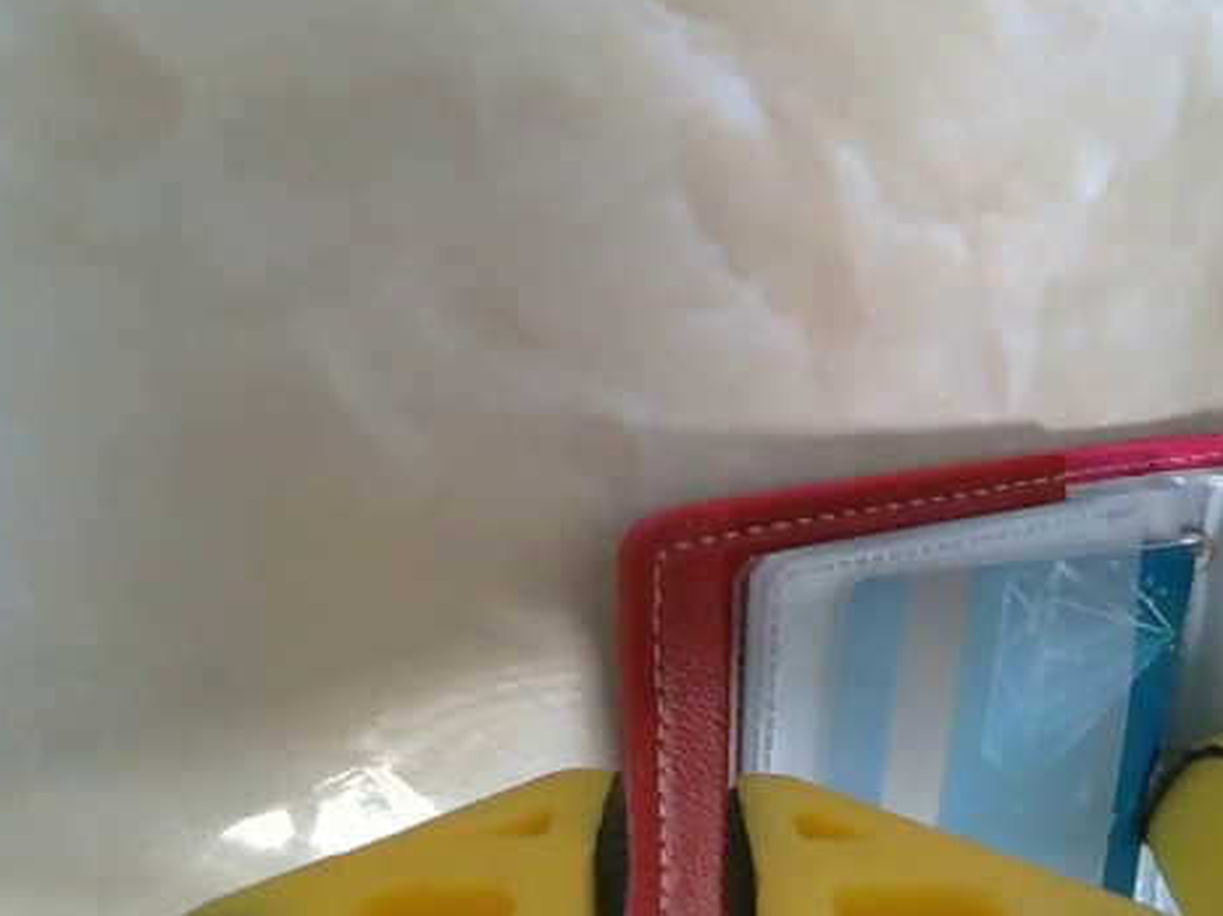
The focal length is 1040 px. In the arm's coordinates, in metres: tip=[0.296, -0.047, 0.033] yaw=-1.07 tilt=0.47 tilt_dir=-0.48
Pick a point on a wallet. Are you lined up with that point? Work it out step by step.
Wallet: at (682, 675)
Going straight down, the gripper lands at: (599, 718)
Error right in the picture ~ 0.009 m
Error up in the picture ~ 0.005 m
Picture right, in the arm's axes = (cos(yaw), sin(yaw)) = (cos(-1.07), sin(-1.07)) = (0.480, -0.877)
Picture up, in the arm's axes = (-sin(yaw), cos(yaw)) = (0.877, 0.480)
Move = error right * picture right + error up * picture up = 0.009 * (0.480, -0.877) + 0.005 * (0.877, 0.480) = (0.009, -0.005) m
Target = tip + move = (0.296, -0.047) + (0.009, -0.005) = (0.305, -0.052) m
Length of the move = sqrt(0.009**2 + (-0.005)**2) = 0.010 m
Lined up (within 0.02 m)? 0.010 < 0.02, so yes
